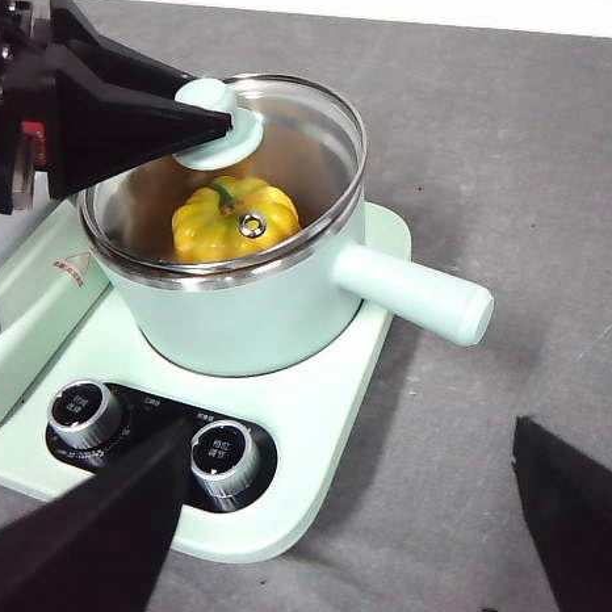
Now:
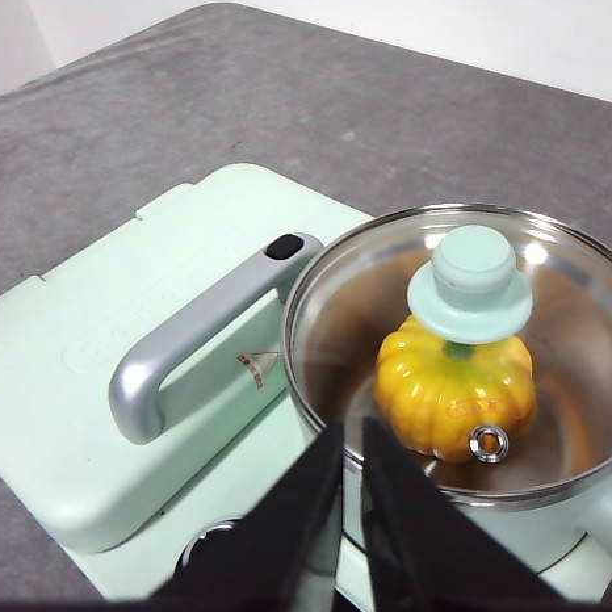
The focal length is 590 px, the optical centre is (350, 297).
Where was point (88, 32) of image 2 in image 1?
out of view
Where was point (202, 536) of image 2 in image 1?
[59, 395]
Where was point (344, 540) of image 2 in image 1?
[183, 371]
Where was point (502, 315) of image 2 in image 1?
[238, 150]
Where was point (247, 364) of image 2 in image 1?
[63, 267]
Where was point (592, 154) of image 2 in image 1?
[339, 61]
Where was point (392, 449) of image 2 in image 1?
on the gripper
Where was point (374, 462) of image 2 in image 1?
on the gripper
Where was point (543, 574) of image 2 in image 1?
[333, 344]
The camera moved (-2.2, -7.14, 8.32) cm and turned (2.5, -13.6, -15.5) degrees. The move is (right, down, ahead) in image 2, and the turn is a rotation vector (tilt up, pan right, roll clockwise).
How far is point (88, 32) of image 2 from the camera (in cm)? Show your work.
Same point in image 1: out of view, so can't triangulate
Depth ≈ 102.4 cm
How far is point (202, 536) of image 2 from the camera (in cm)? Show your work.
Same point in image 1: (59, 395)
Lens distortion: small
With the camera's turn undone = (59, 395) rotated by (-2.5, 13.6, 15.5) degrees = (198, 355)
Shift in y = 355 - 536 = -181 px
Pixels from centre = 355 - 297 = 58 px
Depth = (focal length * move down - pixels from centre * move ahead) / shift = (590 * (-7.14) - 58 * 8.32) / (-181) = (-4212.6 - 482.56) / (-181) = -4695.16 / (-181) = 25.9 cm
